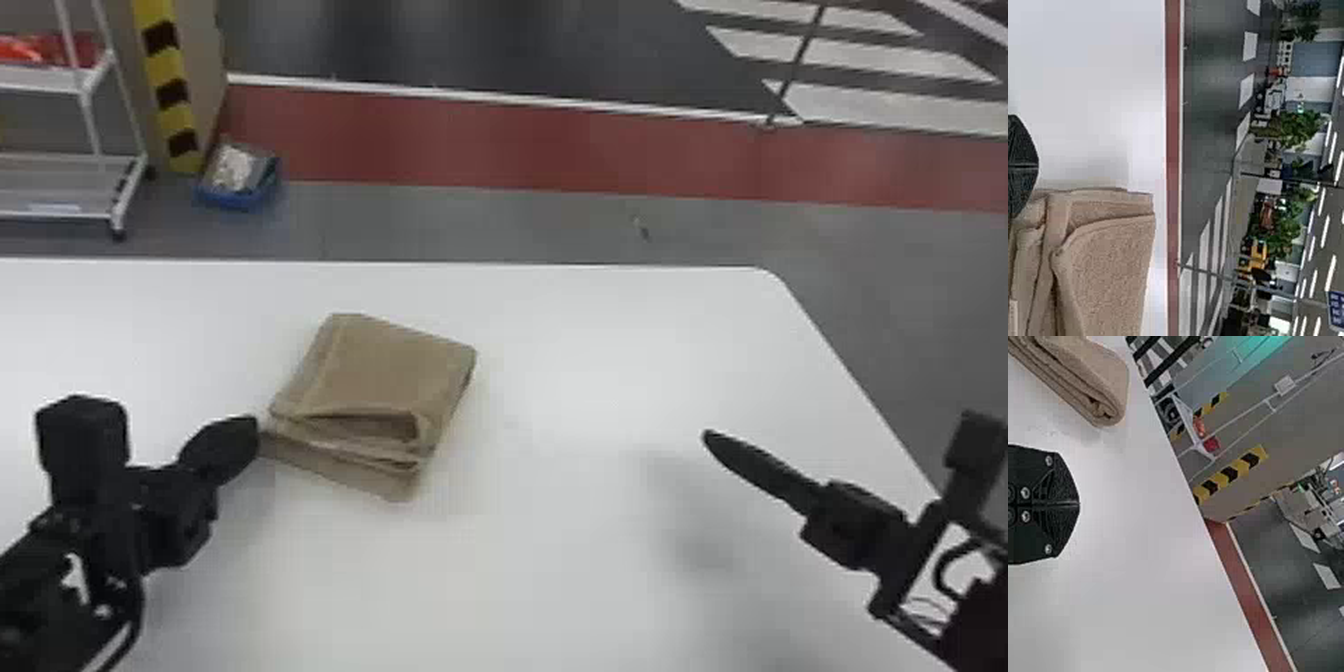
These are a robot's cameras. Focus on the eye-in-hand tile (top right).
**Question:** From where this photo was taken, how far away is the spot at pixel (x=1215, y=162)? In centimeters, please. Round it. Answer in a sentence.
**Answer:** The spot at pixel (x=1215, y=162) has a depth from the camera of 502 cm.

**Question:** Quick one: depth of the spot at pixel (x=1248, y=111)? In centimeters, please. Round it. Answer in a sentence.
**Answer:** The depth of the spot at pixel (x=1248, y=111) is 790 cm.

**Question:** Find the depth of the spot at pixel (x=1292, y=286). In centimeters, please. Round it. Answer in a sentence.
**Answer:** From the viewpoint of this photo, the spot at pixel (x=1292, y=286) is 1265 cm away.

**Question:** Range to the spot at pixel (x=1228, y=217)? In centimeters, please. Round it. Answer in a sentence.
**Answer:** The picture puts the spot at pixel (x=1228, y=217) at a depth of 682 cm.

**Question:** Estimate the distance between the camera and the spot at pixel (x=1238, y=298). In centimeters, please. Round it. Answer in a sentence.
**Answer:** The range from the camera to the spot at pixel (x=1238, y=298) is 893 cm.

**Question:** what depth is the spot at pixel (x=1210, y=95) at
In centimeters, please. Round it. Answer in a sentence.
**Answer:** The range from the camera to the spot at pixel (x=1210, y=95) is 416 cm.

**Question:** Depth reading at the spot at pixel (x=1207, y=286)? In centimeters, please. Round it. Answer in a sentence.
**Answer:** The distance from the camera to the spot at pixel (x=1207, y=286) comes out to 567 cm.

